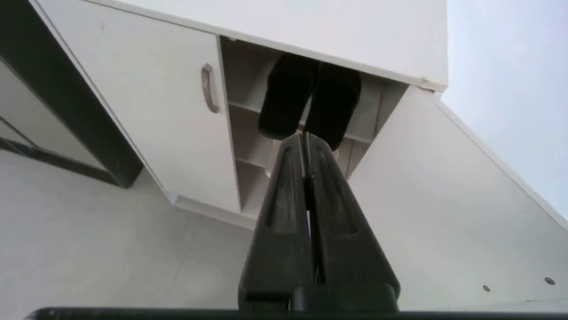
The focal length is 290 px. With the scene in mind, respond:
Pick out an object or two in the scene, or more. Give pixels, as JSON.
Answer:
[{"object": "door", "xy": [436, 213]}]

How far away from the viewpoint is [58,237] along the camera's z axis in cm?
102.2

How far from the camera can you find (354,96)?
57.2 cm

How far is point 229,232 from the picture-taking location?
3.537 feet

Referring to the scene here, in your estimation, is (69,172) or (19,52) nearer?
(19,52)

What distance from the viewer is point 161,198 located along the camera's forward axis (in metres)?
1.110

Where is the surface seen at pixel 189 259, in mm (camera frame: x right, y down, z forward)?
(-335, 354, 1030)

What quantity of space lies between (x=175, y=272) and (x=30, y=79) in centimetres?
70.4

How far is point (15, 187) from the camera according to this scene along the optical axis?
1091mm

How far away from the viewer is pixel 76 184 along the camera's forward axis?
1111mm

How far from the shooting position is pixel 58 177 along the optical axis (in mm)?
1119

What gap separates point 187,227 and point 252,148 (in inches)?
18.50

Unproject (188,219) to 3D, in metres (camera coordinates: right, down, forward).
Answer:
(-0.355, 0.223, 1.085)

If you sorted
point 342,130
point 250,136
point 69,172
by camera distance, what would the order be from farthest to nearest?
point 69,172 > point 250,136 > point 342,130

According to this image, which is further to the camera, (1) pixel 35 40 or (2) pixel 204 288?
(2) pixel 204 288

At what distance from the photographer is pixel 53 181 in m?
1.111

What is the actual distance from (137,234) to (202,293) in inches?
12.69

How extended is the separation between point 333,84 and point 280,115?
126 millimetres
